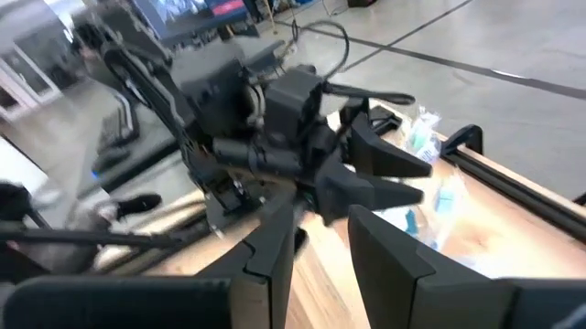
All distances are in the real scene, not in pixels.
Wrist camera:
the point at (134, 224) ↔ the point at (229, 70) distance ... 25 in
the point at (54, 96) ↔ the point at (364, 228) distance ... 249 in
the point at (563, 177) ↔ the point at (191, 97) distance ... 70 in
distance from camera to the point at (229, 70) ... 10 in
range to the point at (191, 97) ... 10 in
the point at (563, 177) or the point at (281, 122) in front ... the point at (281, 122)
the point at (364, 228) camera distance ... 3 in
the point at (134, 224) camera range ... 29 in
